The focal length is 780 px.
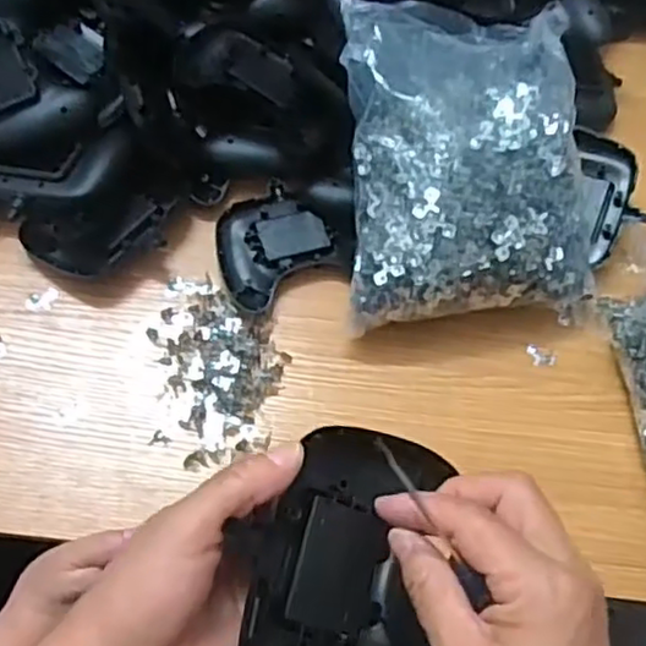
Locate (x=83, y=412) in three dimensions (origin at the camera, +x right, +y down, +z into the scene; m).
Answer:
(-0.172, 0.065, 0.558)

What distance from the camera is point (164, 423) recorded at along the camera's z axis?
1.812 ft

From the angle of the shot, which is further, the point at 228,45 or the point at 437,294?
the point at 228,45

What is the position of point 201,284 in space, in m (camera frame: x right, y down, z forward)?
(-0.094, -0.030, 0.602)

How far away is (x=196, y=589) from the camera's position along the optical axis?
300mm

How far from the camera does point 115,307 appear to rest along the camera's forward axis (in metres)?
0.599

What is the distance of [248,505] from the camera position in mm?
312

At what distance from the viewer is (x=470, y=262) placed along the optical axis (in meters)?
0.539

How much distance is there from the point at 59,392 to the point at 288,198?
0.231 metres

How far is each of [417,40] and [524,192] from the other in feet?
0.428

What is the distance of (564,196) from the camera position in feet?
1.785

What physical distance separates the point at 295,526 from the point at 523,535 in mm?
93

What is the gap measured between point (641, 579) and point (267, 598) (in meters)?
0.314

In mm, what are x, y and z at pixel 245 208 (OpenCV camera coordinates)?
(-62, -90, 619)

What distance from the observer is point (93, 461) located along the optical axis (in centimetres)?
54.2

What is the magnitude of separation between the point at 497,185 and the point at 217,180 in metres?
0.227

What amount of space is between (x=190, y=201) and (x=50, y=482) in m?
0.245

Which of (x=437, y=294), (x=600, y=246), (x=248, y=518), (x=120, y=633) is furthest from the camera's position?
(x=600, y=246)

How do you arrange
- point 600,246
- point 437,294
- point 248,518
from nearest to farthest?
point 248,518 → point 437,294 → point 600,246

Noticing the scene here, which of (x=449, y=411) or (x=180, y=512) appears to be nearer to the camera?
(x=180, y=512)

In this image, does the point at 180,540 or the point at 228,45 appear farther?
the point at 228,45

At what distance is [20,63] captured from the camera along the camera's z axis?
0.578m

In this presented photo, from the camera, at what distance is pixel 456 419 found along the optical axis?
1.875 feet
